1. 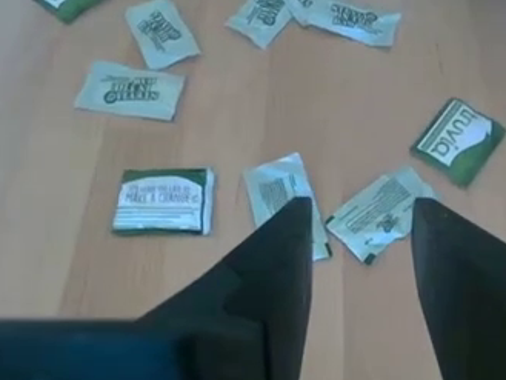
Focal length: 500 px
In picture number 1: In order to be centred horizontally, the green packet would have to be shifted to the right.
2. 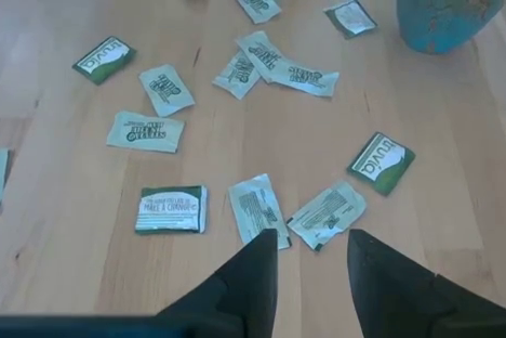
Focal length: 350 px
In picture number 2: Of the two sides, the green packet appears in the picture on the right.
